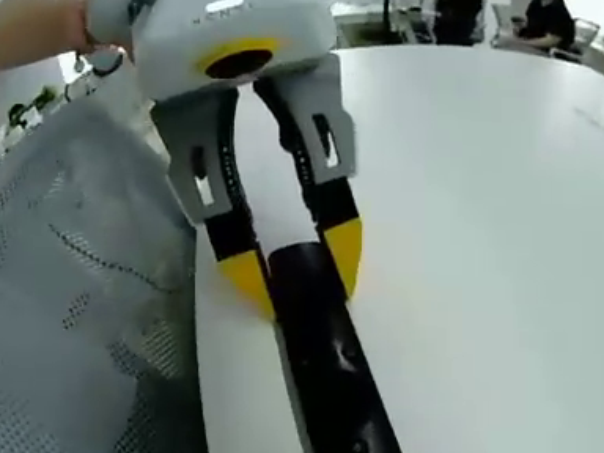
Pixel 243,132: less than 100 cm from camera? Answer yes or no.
yes

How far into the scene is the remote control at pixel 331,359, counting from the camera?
From where the picture was taken, the remote control at pixel 331,359 is about 15 cm away.

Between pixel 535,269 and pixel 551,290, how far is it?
Pixel 551,290 and pixel 535,269 are 2 cm apart.

